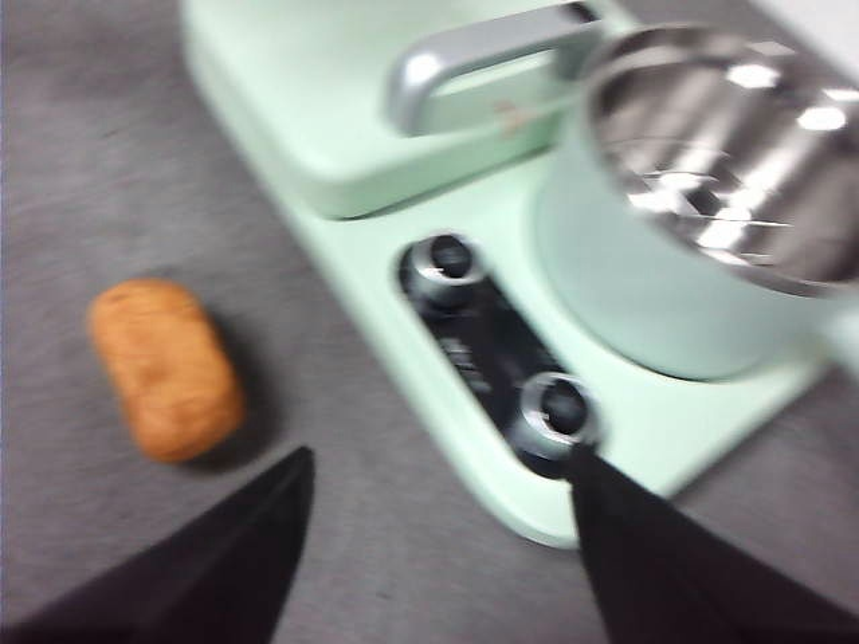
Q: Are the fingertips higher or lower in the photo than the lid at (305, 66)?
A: Lower
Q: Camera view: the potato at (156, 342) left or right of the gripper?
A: Left
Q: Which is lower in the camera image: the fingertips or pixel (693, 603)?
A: Pixel (693, 603)
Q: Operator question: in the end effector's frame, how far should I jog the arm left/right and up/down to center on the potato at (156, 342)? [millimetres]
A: Left by 125 mm, down by 33 mm
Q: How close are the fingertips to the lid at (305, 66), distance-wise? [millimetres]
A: About 254 mm
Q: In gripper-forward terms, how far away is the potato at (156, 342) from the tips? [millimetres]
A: About 141 mm
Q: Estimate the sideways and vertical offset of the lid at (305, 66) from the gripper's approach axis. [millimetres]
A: Left by 69 mm, up by 81 mm
